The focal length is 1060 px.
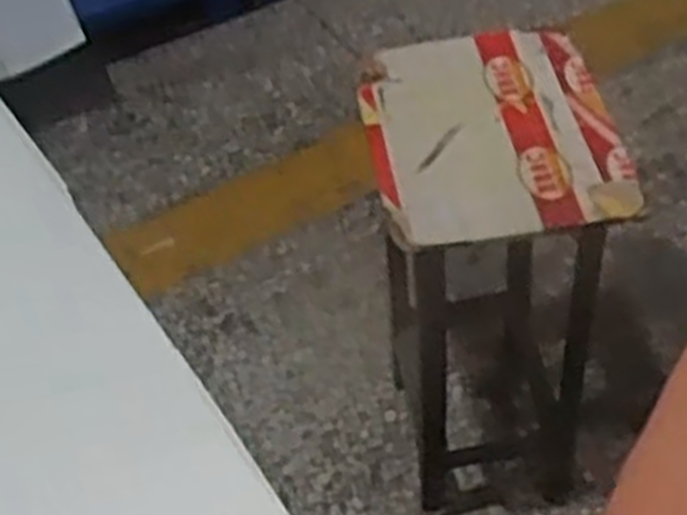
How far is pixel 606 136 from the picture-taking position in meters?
0.984

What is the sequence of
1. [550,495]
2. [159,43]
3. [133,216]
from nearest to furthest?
[550,495] < [133,216] < [159,43]

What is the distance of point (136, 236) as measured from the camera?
170.9cm

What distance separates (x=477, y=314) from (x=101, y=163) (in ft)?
2.389

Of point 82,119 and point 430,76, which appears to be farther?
point 82,119

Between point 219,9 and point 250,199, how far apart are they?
0.437m

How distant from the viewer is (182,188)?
173.4cm

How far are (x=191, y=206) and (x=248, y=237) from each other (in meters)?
0.104

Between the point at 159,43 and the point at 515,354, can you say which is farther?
the point at 159,43

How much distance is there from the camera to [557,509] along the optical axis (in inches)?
51.53

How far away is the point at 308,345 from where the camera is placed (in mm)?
1521

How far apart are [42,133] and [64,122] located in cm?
4.7

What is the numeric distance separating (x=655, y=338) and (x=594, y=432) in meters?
0.162

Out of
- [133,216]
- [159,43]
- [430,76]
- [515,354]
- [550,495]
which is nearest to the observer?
[430,76]

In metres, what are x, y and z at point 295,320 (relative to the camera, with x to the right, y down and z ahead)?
(-0.070, 0.091, 1.549)

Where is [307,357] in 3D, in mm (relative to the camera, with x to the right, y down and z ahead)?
(-51, 141, 1506)

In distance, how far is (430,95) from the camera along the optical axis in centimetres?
103.1

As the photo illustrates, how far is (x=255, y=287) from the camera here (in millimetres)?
1570

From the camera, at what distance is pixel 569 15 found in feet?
6.396

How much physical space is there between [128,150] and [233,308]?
404 mm

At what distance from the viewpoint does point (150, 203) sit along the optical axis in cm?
173.0

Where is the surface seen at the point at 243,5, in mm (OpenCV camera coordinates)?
(-186, -469, 1980)
